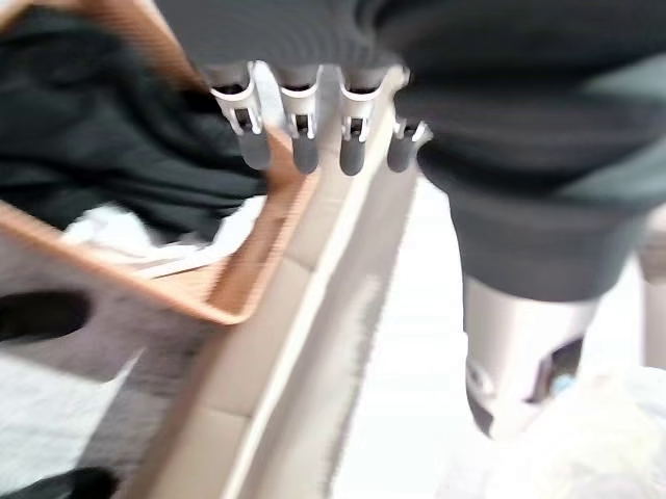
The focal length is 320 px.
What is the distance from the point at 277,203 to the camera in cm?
58.0

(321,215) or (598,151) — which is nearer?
(598,151)

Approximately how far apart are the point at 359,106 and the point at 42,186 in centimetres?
46.8

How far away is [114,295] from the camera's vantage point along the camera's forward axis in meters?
0.56

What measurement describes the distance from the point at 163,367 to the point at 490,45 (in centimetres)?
67.9

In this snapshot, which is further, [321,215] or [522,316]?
[321,215]

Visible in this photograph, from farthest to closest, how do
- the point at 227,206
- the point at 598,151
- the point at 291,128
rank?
the point at 227,206
the point at 291,128
the point at 598,151

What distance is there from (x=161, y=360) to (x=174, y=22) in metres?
0.64

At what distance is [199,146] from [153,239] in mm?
156

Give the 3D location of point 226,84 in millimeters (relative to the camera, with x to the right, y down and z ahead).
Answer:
(-39, -63, 112)

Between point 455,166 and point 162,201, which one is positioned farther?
point 162,201

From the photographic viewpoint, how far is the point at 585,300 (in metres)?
0.08

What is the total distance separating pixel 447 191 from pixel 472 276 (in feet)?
0.10

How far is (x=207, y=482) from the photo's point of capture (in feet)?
1.31

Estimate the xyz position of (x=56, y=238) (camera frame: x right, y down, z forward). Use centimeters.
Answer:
(-28.6, -3.0, 32.9)

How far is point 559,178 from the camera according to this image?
0.06 m

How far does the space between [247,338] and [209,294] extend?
5.27 inches

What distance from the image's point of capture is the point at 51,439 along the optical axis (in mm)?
487

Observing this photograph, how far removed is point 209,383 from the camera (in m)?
0.44

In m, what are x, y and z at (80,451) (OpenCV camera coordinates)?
(-0.405, 0.288, 0.508)

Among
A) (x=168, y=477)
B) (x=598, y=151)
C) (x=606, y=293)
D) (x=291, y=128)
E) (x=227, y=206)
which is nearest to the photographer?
(x=598, y=151)

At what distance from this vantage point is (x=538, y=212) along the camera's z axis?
0.07 meters

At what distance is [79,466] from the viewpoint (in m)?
0.51
